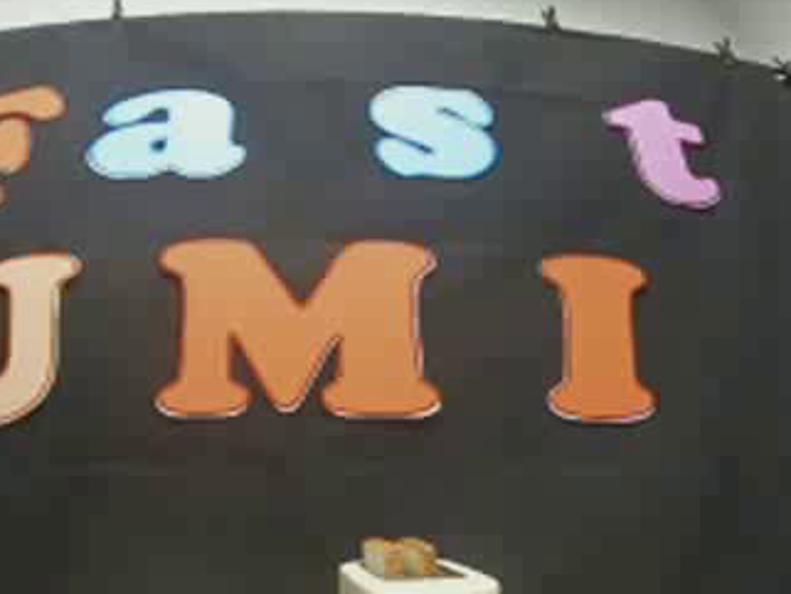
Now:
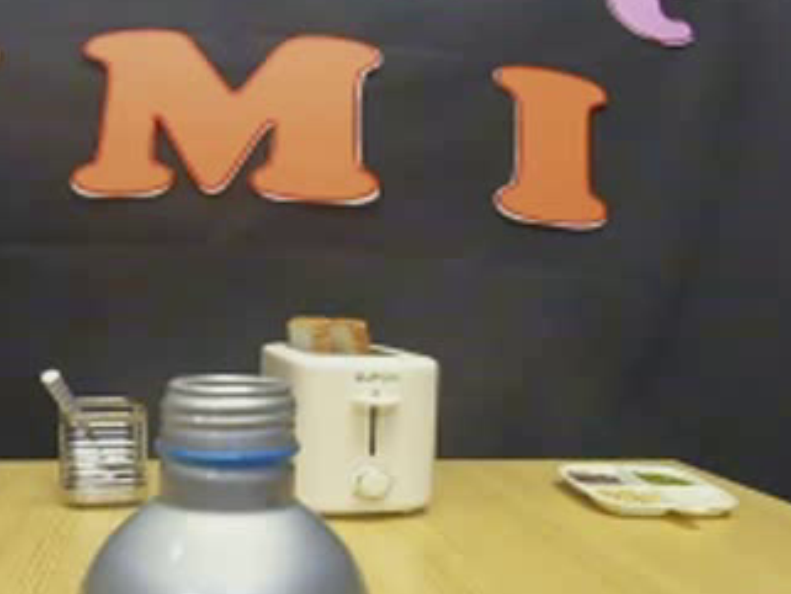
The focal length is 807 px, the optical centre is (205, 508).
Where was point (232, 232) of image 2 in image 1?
[307, 449]
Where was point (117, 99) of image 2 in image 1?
[193, 316]
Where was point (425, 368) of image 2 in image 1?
[487, 589]
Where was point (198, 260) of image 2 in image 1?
[276, 477]
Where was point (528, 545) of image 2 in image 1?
out of view
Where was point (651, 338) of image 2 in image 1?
[700, 517]
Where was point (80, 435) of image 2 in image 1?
out of view
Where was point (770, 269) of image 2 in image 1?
out of view
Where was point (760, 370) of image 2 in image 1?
out of view
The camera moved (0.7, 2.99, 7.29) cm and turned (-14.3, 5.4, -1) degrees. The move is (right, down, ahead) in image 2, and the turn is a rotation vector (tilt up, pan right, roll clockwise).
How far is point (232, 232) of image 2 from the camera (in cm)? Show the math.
Match in image 1: (307, 449)
Lens distortion: too large to triangulate
Estimated depth ~ 83.2 cm
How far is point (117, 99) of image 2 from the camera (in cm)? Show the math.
Match in image 1: (193, 316)
Lens distortion: too large to triangulate
Estimated depth ~ 79.0 cm
